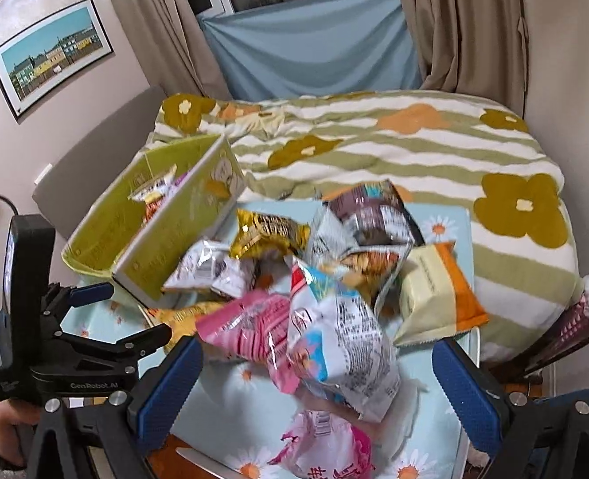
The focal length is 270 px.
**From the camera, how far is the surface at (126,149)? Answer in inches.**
The surface at (126,149) is at a depth of 51.3 inches.

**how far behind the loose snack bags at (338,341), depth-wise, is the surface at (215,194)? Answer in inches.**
Behind the loose snack bags at (338,341), at a greater camera distance, sits the surface at (215,194), by 10.9 inches.

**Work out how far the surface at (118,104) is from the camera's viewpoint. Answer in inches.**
The surface at (118,104) lies at roughly 50.8 inches from the camera.

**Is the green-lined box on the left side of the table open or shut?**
The box is open.

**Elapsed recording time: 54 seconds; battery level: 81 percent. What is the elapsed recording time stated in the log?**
54 seconds

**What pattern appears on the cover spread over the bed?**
The cover has wavy green and white stripes with large flower shapes.

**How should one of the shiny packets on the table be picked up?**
It should be gripped gently so that the packet is not torn and its contents are not crushed.

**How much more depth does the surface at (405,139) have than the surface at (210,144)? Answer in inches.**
Relative to the surface at (210,144), the surface at (405,139) is further back by 12.8 inches.

